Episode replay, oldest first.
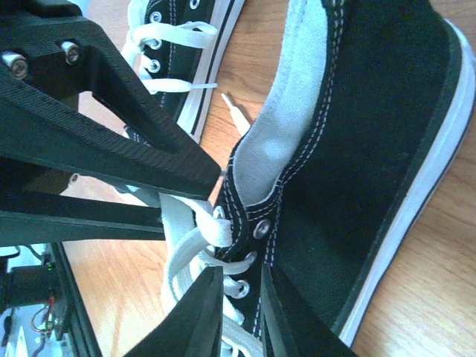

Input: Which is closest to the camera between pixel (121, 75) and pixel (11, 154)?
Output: Pixel (11, 154).
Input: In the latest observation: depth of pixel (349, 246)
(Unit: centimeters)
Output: Approximately 11 cm.
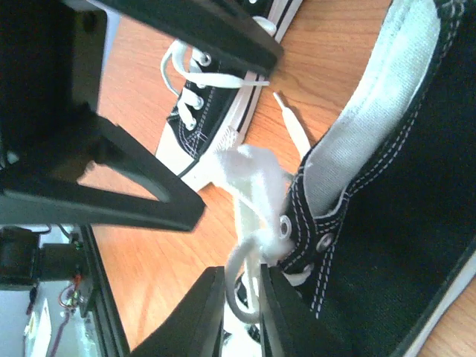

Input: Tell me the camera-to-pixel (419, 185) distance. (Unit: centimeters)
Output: Approximately 11 cm.
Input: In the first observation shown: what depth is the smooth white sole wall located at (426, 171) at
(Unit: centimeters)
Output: Approximately 10 cm.
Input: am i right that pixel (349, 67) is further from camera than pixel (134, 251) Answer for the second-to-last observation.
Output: No.
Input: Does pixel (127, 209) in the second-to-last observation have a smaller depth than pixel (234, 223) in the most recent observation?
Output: Yes.
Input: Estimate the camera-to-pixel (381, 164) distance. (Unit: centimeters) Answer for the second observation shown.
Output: Approximately 11 cm.
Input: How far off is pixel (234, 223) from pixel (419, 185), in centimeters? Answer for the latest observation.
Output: Approximately 14 cm.
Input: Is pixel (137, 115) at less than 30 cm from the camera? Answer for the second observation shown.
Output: No.
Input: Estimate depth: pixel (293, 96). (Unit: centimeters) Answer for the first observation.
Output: Approximately 11 cm.
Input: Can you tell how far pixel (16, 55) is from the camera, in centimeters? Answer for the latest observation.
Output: Approximately 9 cm.
